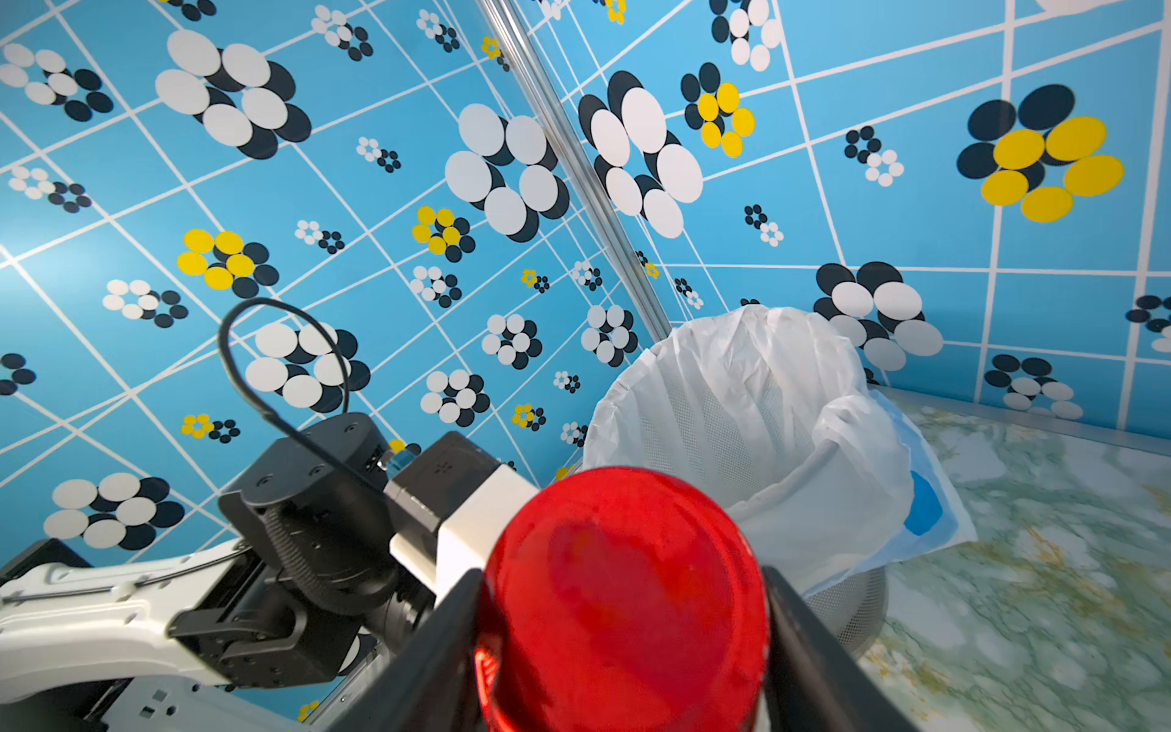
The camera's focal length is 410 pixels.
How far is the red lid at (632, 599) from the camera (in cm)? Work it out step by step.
Actual size ≈ 5.7 cm
Opposite edges: (481, 599), (765, 599)
Size in pixels = 765 - 481 = 284 px
Depth = focal length · actual size / size in pixels = 410 · 5.7 / 284 = 8.2 cm
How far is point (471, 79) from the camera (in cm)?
67.1
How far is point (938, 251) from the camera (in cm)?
46.1
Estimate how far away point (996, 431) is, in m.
0.475
